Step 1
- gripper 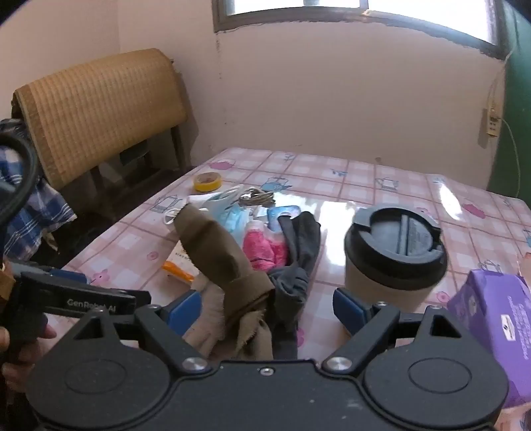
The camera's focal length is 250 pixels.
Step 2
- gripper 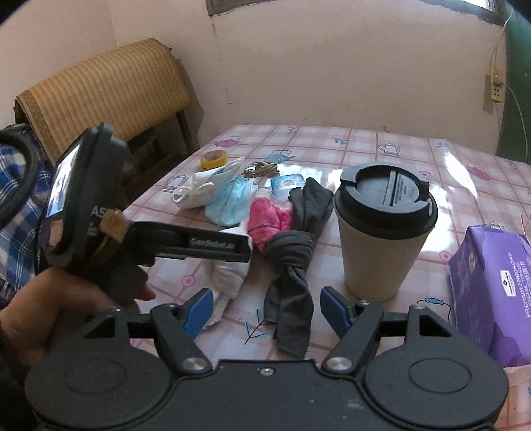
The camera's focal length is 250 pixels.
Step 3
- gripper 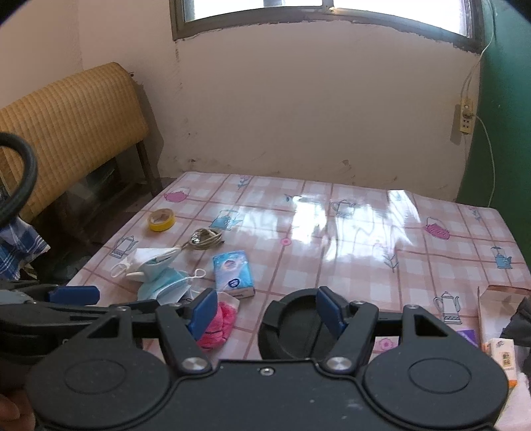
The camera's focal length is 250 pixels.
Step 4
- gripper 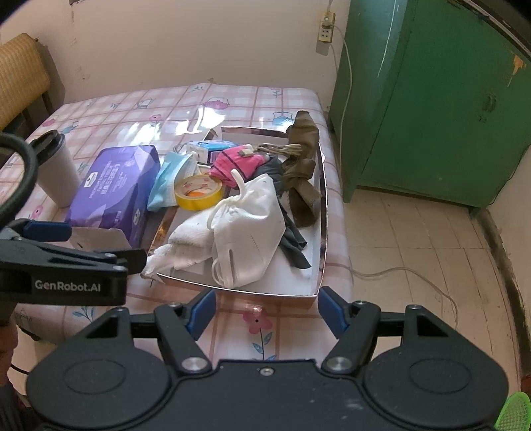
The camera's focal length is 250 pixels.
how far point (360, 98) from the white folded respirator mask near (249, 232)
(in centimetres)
About 80 cm.
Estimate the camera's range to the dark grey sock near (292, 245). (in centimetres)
That's 27 cm.
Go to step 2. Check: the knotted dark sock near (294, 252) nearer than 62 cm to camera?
yep
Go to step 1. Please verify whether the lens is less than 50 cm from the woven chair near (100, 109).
nope
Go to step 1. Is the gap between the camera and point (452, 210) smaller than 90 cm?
yep
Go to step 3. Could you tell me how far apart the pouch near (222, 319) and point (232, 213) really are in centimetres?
Roughly 25 cm in a straight line.
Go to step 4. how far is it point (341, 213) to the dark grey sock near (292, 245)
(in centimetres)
Roughly 11 cm in a straight line.
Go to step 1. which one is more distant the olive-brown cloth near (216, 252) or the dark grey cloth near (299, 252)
The dark grey cloth sits farther back.
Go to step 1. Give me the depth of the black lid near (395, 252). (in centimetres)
16 cm from the camera.
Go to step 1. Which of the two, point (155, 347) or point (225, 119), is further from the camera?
Point (225, 119) sits farther back.
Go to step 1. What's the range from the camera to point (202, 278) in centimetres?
Depth: 25 cm.
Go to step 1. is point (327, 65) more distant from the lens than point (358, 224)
yep
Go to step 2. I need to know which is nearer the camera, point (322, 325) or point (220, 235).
Point (220, 235), I think.
